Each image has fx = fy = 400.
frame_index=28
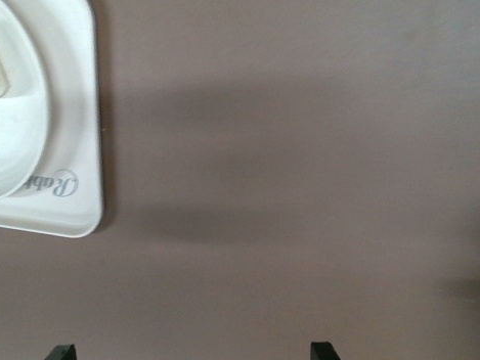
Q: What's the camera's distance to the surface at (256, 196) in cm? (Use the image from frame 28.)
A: 33 cm
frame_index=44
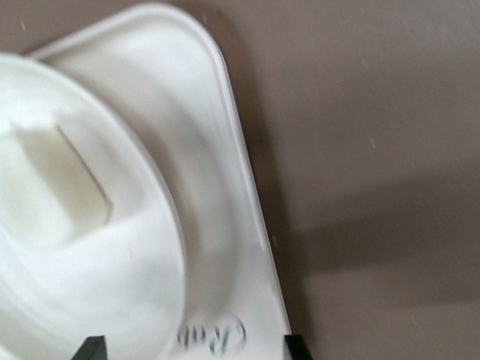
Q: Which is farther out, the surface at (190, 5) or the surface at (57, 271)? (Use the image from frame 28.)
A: the surface at (57, 271)
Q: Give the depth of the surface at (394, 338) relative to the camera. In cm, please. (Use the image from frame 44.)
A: 18 cm
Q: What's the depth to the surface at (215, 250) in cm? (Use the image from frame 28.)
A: 35 cm
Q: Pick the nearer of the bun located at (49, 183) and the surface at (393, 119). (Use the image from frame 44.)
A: the surface at (393, 119)
